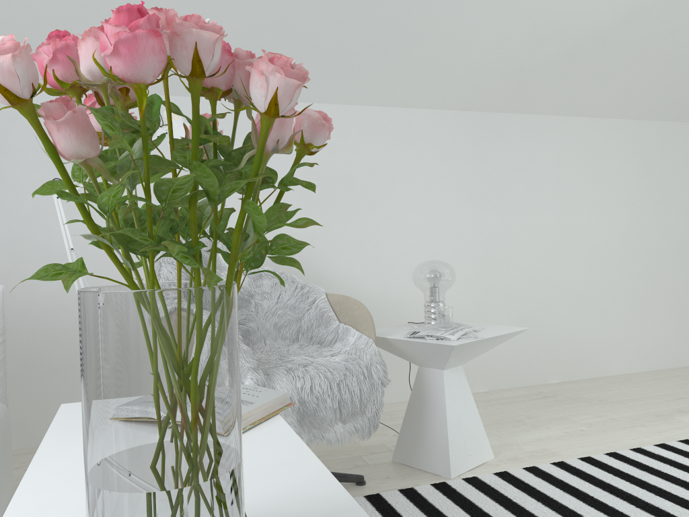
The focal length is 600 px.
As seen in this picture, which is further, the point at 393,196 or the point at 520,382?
the point at 520,382

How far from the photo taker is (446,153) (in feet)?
11.1

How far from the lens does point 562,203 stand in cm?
365

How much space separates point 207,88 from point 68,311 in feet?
7.89

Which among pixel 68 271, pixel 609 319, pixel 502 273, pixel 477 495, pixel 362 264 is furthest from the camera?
pixel 609 319

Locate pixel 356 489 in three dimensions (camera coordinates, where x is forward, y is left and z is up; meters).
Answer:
(2.12, -0.04, -0.82)

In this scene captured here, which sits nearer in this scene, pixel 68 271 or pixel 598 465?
pixel 68 271

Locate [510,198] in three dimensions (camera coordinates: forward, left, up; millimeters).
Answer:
(3525, -980, 352)

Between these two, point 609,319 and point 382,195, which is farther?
point 609,319

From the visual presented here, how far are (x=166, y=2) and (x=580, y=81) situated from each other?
228cm

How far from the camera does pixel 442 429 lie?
7.36ft

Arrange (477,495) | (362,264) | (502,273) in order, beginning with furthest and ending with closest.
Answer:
(502,273), (362,264), (477,495)

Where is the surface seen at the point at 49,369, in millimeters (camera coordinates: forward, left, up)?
(2729, 1349, -506)

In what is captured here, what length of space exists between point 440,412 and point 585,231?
77.9 inches

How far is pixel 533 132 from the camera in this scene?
3.57 meters

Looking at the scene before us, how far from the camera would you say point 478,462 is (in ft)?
7.54

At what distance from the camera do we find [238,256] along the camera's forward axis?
24.3 inches

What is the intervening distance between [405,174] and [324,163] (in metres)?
0.47

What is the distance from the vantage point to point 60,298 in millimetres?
2743

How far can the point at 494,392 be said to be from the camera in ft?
11.3

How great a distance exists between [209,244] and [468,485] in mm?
1345

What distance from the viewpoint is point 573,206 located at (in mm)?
3673

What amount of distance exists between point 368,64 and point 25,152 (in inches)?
65.2
